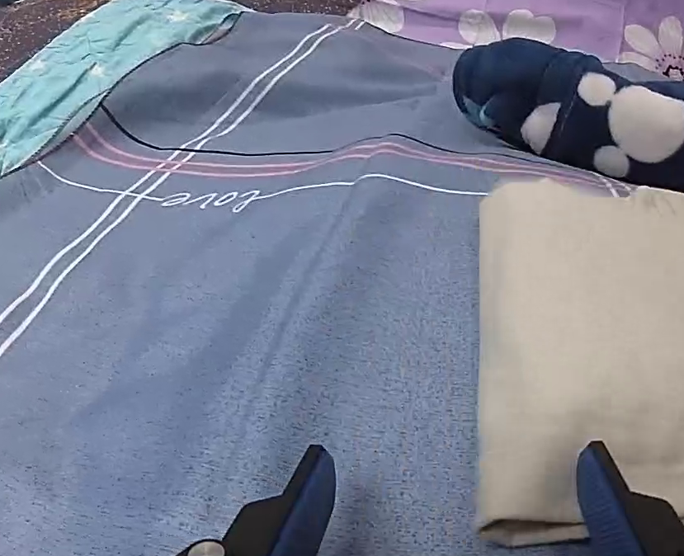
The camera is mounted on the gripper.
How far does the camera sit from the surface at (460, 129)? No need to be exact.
Looks like 40 cm.

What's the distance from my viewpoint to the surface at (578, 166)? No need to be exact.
That's 35 cm.

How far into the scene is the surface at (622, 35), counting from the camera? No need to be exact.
Somewhere near 76 cm.

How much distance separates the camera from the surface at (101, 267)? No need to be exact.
I'd say 25 cm.

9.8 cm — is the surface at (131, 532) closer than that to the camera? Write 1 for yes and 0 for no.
0

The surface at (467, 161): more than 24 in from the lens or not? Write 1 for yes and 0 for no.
0

